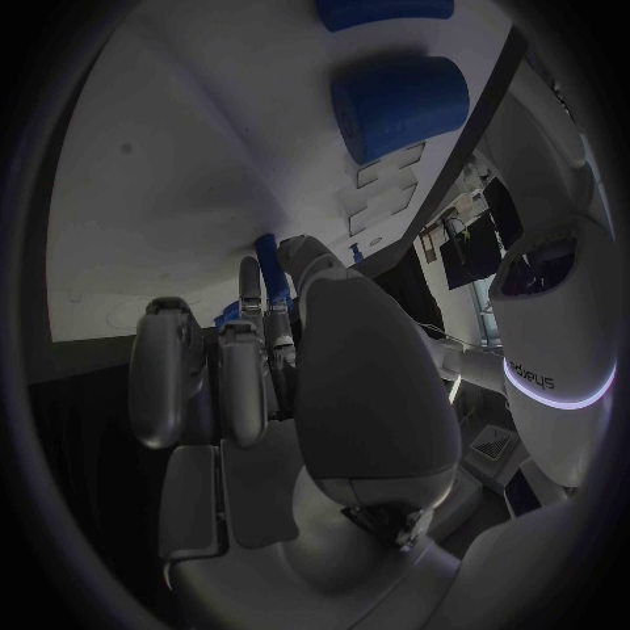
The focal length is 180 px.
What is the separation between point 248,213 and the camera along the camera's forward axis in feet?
0.30

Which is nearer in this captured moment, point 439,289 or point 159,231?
point 159,231

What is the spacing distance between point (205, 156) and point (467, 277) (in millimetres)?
1638

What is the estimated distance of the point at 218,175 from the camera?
0.06 meters

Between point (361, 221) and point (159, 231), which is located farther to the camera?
point (361, 221)

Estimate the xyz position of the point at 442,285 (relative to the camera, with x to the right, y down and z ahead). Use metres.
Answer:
(2.363, -0.417, 2.640)

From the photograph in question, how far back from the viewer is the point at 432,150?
0.361ft

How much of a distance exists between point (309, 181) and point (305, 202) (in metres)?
0.02

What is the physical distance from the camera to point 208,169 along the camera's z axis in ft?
0.18

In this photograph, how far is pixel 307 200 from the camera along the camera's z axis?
0.404 ft

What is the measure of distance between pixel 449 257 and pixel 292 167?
169.4 cm

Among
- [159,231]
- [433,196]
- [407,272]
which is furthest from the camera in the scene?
[407,272]

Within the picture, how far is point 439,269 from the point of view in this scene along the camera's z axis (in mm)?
2623

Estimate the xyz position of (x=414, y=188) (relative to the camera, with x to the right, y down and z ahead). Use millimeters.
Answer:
(89, -87, 123)

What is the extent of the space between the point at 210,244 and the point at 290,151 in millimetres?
65

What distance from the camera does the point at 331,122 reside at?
7.2cm

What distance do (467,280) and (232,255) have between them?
1613 mm

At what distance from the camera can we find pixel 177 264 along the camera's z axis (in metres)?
0.09

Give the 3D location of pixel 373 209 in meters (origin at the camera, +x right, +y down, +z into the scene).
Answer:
(0.054, -0.074, 0.139)

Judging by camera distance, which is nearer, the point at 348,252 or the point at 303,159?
the point at 303,159

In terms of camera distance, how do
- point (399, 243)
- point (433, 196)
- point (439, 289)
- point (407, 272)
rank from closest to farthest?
point (433, 196) → point (399, 243) → point (407, 272) → point (439, 289)

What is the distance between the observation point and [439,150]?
4.39 inches
